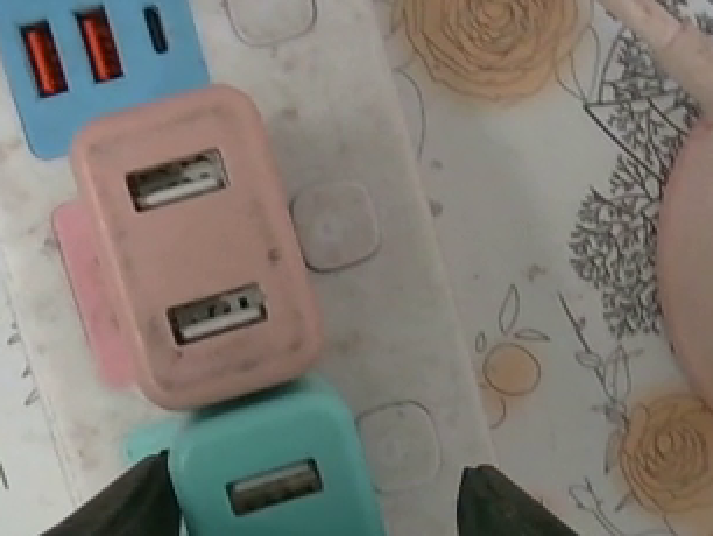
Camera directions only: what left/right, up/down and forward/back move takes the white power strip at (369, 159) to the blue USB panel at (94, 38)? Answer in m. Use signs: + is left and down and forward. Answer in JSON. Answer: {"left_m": 0.049, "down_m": -0.021, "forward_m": -0.004}
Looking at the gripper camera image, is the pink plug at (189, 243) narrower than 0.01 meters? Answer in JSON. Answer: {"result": false}
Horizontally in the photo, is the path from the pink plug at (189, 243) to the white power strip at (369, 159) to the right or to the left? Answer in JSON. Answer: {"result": "right"}
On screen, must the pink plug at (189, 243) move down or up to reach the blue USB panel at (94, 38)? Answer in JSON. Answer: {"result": "up"}
